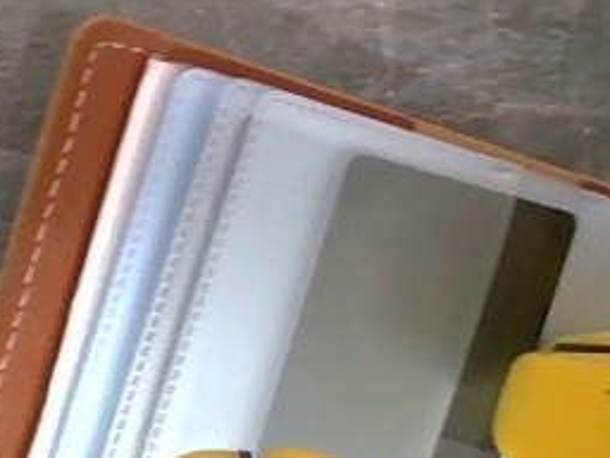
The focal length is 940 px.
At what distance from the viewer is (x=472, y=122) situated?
165 mm

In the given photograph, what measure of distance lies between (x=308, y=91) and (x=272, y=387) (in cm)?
4.6

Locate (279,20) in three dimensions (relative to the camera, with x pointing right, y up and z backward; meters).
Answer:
(-0.004, 0.033, -0.146)

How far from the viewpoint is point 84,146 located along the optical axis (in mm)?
128

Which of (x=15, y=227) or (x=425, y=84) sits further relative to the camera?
(x=425, y=84)

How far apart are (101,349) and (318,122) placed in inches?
1.77

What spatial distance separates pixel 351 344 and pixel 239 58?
4.9 cm

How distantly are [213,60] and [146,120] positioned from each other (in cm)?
1.5

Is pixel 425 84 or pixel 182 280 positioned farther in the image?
pixel 425 84

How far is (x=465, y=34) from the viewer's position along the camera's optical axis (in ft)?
0.53

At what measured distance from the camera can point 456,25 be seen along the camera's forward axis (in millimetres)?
159

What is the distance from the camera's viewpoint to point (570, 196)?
0.17m

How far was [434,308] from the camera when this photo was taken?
15.7 cm

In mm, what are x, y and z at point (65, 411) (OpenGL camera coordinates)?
(-34, -26, -135)

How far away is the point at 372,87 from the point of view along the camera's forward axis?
15.6 centimetres

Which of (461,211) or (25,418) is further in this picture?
(461,211)

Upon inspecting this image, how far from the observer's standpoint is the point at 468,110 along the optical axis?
16.4cm

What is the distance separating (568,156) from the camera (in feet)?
0.57

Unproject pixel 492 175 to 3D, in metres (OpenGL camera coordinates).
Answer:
(0.030, 0.009, -0.155)

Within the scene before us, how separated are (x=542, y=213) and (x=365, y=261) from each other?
34 mm
